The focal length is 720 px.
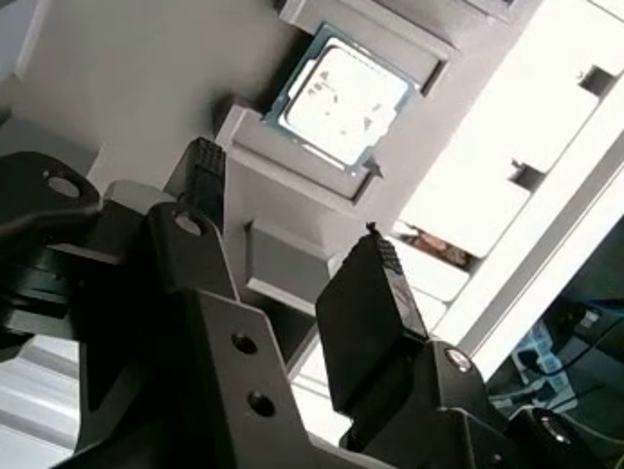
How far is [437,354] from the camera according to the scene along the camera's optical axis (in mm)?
128

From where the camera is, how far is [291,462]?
0.253 ft

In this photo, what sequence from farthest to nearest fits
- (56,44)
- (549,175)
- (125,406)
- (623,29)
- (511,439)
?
(549,175) → (623,29) → (56,44) → (511,439) → (125,406)

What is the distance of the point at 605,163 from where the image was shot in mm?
275

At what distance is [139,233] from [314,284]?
143 mm

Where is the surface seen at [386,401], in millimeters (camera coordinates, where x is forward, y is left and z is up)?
(128, -13, -30)

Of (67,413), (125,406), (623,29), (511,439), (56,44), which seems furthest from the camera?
(67,413)

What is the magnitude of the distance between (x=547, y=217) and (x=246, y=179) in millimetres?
117

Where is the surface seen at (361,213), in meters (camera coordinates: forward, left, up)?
(0.268, -0.018, 0.007)

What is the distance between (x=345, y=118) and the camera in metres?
0.24

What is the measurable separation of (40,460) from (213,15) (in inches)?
8.54

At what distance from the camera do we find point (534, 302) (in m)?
0.30

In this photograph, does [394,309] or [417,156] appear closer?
[394,309]

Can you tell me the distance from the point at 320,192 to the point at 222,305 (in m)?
0.16

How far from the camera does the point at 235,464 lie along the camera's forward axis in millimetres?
72

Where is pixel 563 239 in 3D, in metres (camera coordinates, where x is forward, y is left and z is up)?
(0.288, -0.097, -0.002)

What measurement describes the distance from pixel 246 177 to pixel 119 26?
2.64 inches

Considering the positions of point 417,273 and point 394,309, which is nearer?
point 394,309

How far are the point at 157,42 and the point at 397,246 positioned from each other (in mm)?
119

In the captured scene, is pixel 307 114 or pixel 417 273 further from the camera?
pixel 417 273

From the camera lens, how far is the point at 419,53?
0.24m

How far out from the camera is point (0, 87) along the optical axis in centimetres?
23.7

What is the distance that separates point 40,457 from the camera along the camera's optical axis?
0.32m
